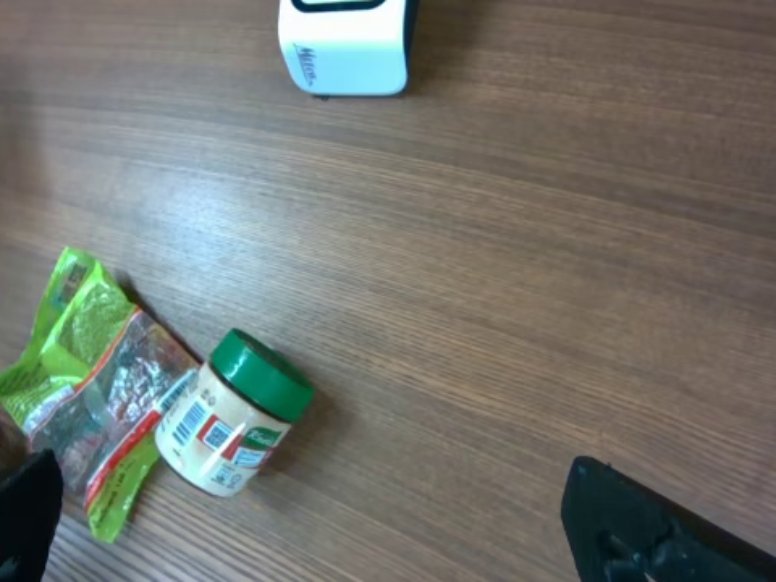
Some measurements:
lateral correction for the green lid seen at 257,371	0.03 m to the left
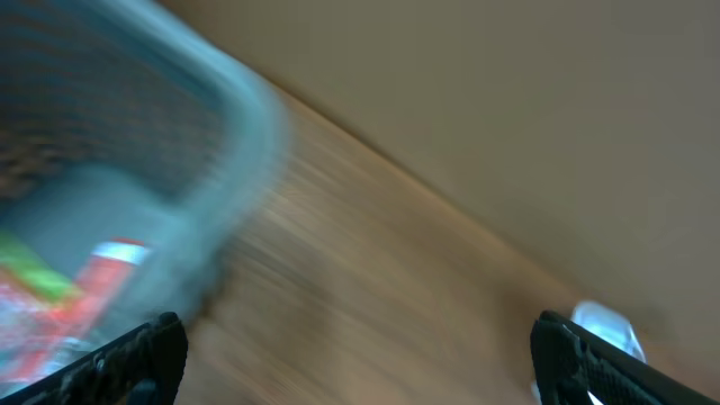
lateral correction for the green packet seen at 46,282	0.32 m to the left
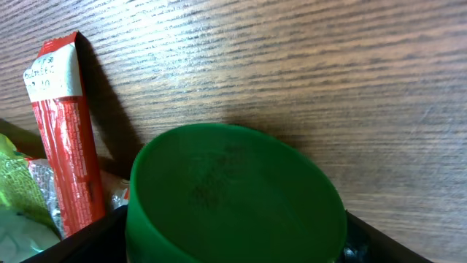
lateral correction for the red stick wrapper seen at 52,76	0.08 m to the left
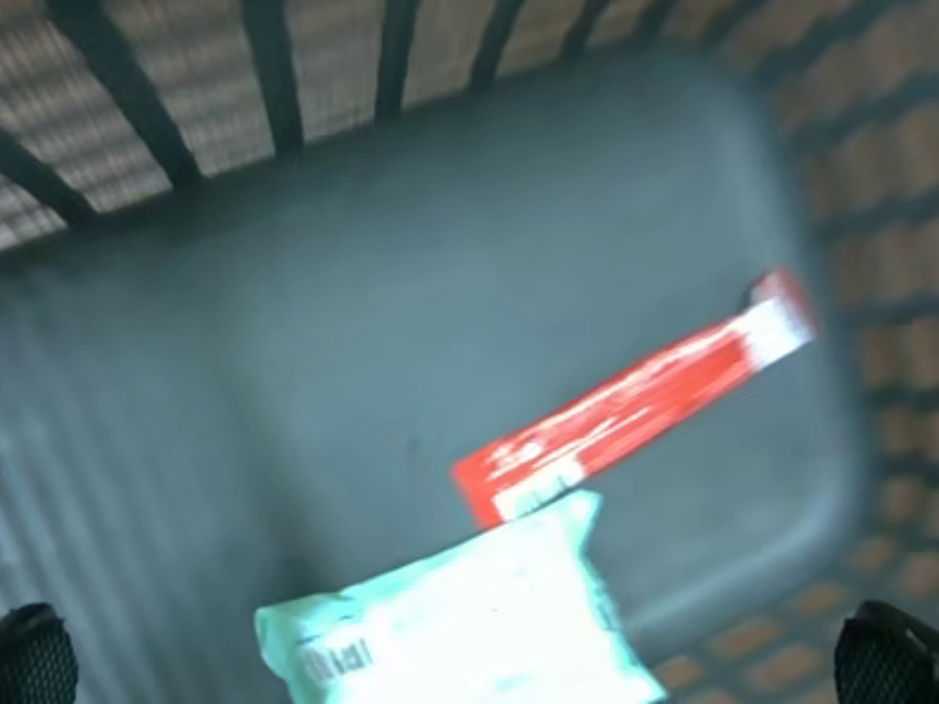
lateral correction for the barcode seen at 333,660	0.05 m to the left
